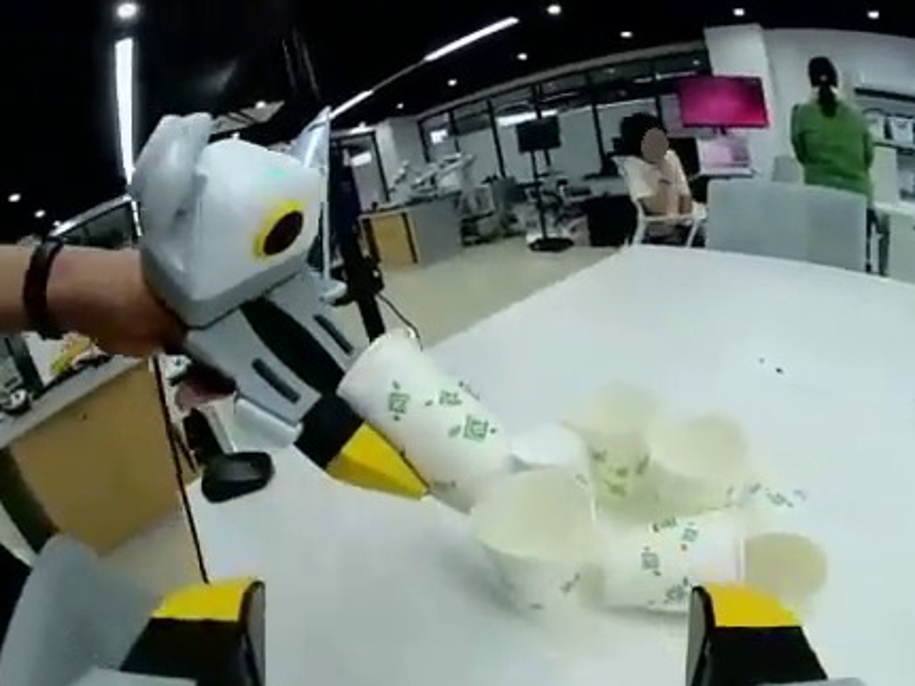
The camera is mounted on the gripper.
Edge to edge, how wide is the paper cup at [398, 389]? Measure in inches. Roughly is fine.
about 2 in
